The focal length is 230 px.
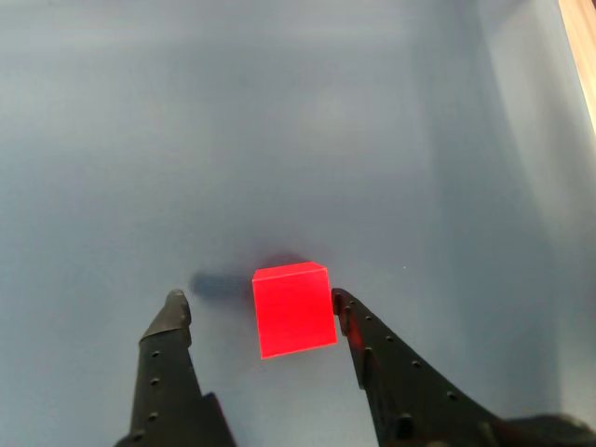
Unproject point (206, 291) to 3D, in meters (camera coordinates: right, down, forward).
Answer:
(-0.056, 0.044, 0.150)

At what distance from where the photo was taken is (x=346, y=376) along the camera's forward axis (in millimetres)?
160

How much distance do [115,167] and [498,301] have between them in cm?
28.6

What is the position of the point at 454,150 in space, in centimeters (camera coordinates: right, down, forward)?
(12.0, -5.3, 16.7)

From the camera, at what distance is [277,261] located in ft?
0.506

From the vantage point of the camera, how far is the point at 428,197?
0.166 meters

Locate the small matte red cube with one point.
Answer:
(293,310)

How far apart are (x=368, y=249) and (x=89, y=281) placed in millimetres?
181

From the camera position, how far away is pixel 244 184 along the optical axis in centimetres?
15.1

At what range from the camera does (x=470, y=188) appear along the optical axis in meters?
0.169

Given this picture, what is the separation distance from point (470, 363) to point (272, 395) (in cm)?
15.1

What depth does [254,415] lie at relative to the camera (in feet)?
0.506

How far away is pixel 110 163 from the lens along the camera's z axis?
14.0 cm

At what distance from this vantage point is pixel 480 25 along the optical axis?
16.4 centimetres

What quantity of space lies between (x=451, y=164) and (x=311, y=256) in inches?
4.83
